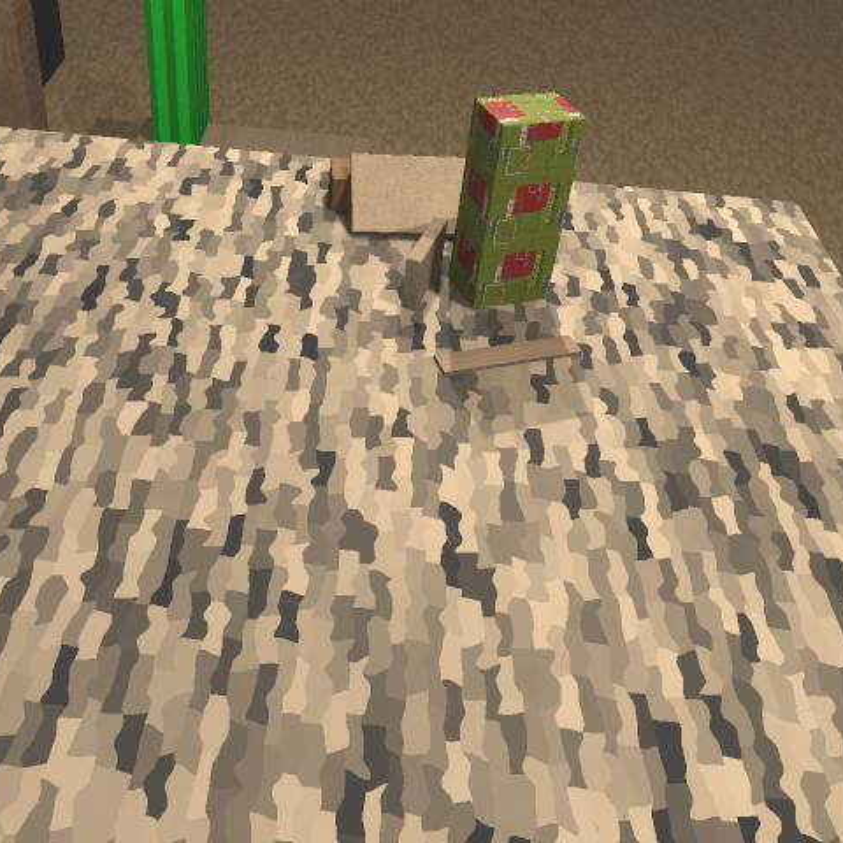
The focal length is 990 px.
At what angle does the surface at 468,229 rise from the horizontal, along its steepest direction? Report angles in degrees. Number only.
90

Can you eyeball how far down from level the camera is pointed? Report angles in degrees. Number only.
40

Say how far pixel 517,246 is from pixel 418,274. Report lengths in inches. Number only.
3.0

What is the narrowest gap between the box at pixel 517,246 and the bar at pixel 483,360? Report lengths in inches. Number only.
2.0

